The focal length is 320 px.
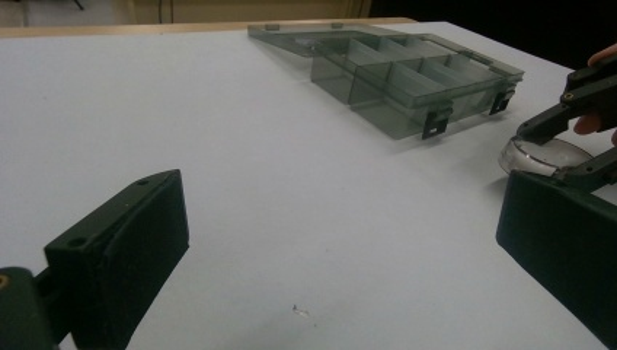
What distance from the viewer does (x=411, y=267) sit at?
0.170 meters

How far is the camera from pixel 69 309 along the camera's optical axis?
0.058 meters

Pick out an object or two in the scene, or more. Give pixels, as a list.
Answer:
- case [409,85]

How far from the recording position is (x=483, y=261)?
18.2cm

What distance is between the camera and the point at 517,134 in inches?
9.25

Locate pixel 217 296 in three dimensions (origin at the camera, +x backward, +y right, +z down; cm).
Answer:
(-14.2, -4.1, 5.5)

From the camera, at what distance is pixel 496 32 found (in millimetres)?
1067

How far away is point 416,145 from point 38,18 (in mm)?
2853

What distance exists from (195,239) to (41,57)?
25.7cm

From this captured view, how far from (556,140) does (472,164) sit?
0.059 meters

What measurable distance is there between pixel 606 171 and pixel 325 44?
24.6 cm

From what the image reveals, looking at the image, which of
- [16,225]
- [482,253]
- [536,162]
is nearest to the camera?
[16,225]

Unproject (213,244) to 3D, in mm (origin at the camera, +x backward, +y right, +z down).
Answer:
(-162, -49, 35)

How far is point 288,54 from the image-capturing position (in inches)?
15.13

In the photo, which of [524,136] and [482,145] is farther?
[482,145]

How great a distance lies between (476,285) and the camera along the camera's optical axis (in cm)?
16.9

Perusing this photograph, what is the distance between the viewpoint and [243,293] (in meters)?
0.144

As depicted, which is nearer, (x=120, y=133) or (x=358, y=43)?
(x=120, y=133)
